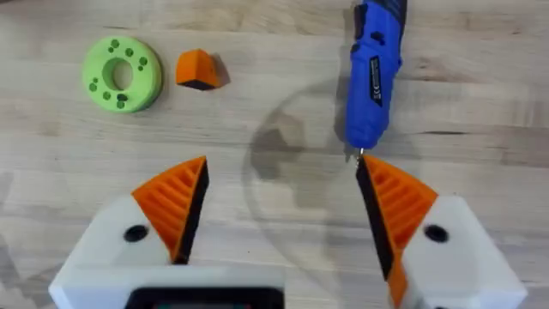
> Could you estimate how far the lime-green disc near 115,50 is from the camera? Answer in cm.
about 35.9 cm
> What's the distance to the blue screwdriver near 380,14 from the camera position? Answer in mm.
about 319 mm
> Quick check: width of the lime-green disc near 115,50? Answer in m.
about 0.092 m
